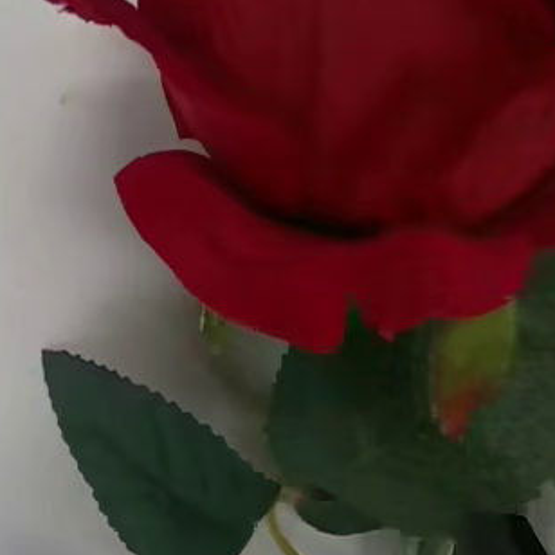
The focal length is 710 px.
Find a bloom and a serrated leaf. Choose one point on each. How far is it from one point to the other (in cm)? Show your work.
Bloom: at (370, 53), depth ≈ 7.6 cm
Serrated leaf: at (172, 491), depth ≈ 14.0 cm
Offset in the image plane ≈ 7.9 cm
Depth offset = 14.0 − 7.6 = 6.4 cm
Distance = √(offset in the image plane² + depth offset²) = √(7.9² + 6.4²) = 10.2 cm
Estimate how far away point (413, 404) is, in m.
0.11
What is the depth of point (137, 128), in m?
0.14
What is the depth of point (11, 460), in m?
0.14
